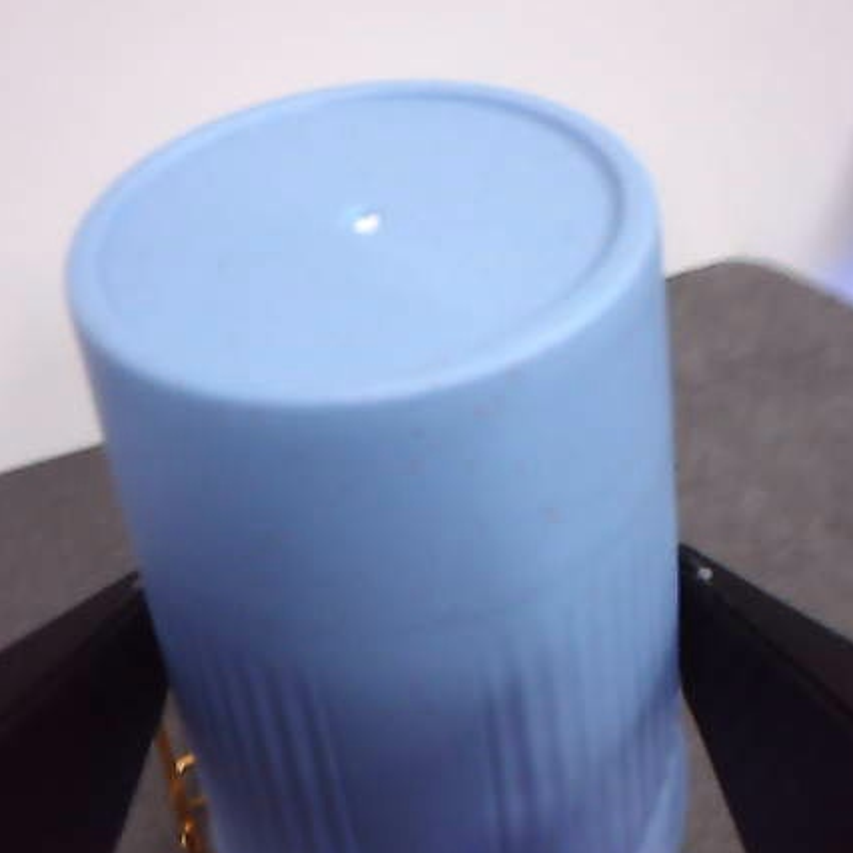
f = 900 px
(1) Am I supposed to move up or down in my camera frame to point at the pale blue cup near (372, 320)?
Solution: up
